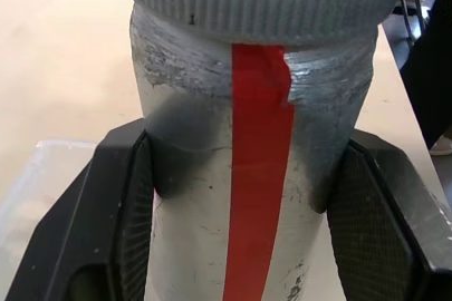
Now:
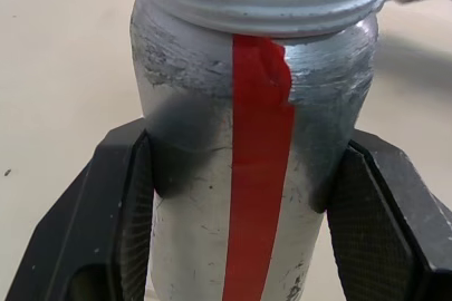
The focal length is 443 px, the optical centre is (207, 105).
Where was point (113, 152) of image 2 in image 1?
on the gripper
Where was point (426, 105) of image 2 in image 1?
hidden
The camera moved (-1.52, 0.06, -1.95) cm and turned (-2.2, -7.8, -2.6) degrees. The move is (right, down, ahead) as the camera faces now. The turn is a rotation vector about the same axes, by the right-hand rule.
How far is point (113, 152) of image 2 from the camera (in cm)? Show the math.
Same point in image 1: it moves with the camera, so can't triangulate
Estimated depth ≈ 7.8 cm
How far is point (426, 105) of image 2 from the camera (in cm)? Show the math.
Same point in image 1: hidden, so can't triangulate
Estimated depth ≈ 35.3 cm
